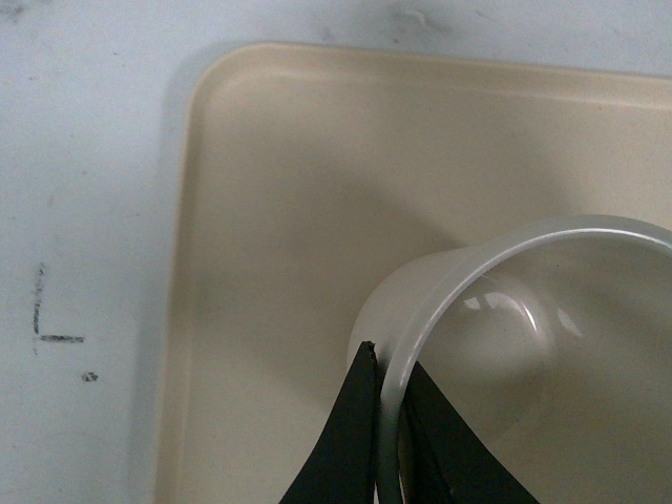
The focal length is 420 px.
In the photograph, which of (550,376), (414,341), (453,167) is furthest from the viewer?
(453,167)

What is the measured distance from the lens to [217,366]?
16.3 centimetres

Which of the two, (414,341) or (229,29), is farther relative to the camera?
(229,29)

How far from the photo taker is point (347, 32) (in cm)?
18.8

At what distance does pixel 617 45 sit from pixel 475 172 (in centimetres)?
9.9

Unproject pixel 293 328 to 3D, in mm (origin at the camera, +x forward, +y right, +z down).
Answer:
(167, -17, 28)

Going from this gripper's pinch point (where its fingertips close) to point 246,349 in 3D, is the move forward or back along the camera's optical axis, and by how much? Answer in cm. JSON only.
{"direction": "forward", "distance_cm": 6.3}

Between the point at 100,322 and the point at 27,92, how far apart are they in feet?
0.335

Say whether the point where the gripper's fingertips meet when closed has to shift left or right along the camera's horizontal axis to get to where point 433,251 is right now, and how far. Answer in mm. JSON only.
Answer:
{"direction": "right", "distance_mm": 32}

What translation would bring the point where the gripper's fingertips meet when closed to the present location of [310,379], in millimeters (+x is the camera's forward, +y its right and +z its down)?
(62, -19, 26)

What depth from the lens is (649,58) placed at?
198 mm

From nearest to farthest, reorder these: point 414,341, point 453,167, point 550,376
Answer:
point 414,341 < point 550,376 < point 453,167

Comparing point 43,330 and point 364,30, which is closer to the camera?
point 43,330

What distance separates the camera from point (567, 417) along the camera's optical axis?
14.7 cm

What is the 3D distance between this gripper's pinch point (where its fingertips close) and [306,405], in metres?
0.074

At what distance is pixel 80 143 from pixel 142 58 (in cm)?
4.5

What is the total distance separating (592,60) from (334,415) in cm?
21.0

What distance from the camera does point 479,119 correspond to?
0.186m

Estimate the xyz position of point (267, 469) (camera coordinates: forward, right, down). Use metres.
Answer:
(0.159, -0.026, 0.081)

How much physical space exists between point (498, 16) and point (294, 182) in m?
0.127

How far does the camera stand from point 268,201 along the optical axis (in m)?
0.173

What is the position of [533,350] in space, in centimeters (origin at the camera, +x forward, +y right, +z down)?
(16.1, 7.6, 3.5)

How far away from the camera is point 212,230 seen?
6.67 inches

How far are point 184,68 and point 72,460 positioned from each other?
16.4 centimetres

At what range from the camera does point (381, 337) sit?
0.094 meters

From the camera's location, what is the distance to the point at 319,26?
188 mm
